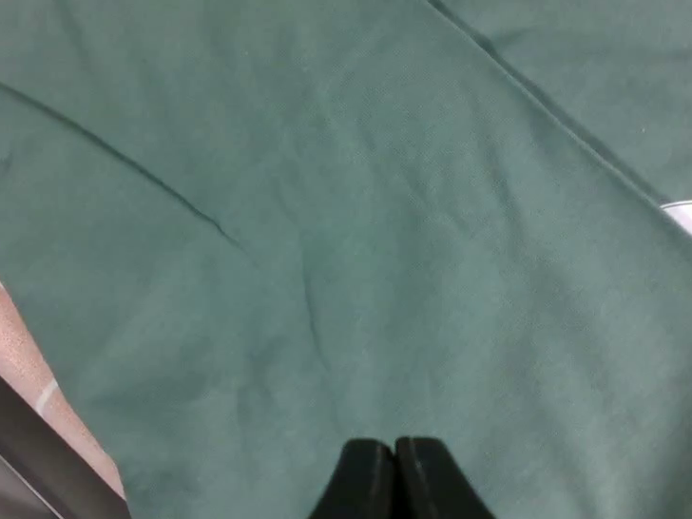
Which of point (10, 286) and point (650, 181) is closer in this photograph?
point (650, 181)

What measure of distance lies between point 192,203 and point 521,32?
0.123 meters

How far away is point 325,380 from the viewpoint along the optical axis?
27.6 centimetres

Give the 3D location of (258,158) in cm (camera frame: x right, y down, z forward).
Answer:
(-3.0, -3.4, 29.3)

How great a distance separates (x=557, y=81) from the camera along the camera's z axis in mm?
276

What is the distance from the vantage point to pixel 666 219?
0.872ft

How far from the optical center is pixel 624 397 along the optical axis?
26.4 cm

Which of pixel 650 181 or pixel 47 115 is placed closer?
pixel 650 181

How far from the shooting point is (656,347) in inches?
10.36

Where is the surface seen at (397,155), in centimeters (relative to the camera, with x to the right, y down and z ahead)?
(1.7, -3.4, 28.4)

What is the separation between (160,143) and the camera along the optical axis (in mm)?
303

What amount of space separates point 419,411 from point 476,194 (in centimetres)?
7.2

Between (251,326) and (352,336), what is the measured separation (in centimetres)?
3.4

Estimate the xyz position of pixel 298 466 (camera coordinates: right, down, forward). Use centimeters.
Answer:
(-1.5, 6.7, 27.9)

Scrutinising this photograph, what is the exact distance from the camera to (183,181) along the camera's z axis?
0.982 feet

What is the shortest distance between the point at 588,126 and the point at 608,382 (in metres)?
0.081

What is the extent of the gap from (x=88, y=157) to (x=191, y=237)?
0.161 feet

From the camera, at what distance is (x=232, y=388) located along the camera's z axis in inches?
11.23

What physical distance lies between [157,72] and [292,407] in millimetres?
126

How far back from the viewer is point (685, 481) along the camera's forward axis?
10.17 inches
